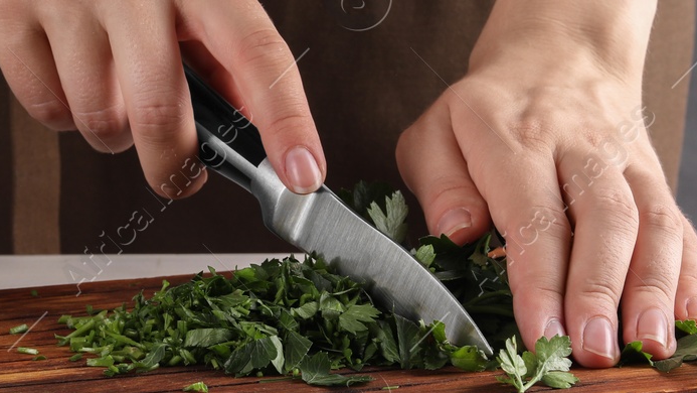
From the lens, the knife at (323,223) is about 1.021 m away.
